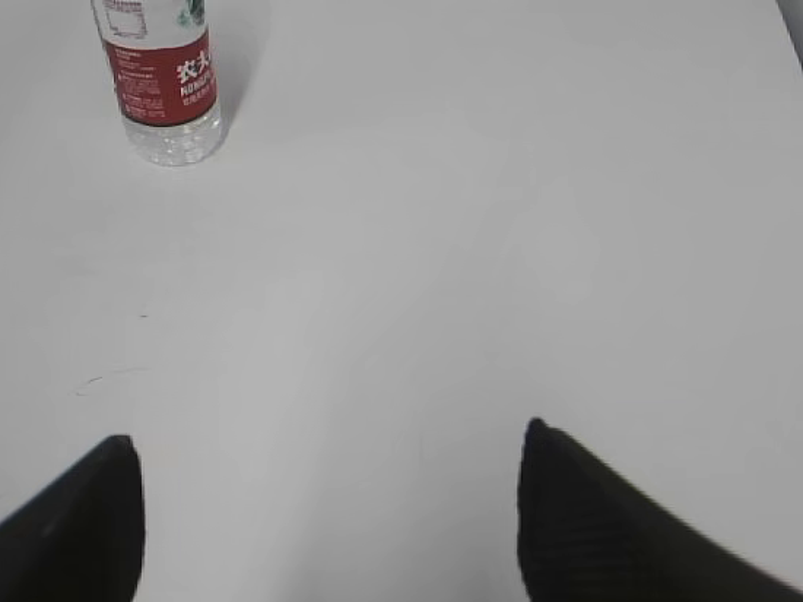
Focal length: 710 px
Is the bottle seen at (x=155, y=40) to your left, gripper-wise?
Yes.

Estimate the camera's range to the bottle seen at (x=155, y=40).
The camera is 0.402 m from the bottle seen at (x=155, y=40).

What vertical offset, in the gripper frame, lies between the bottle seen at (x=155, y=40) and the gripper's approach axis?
Jog 0.051 m up.

